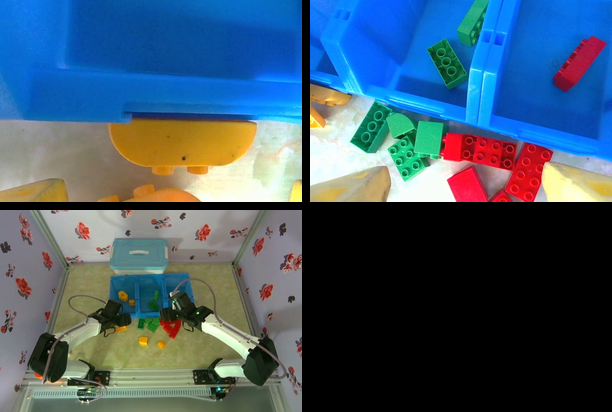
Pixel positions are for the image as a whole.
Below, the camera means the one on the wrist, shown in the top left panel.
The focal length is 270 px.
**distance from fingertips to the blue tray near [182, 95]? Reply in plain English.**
The blue tray near [182, 95] is 0.030 metres away.

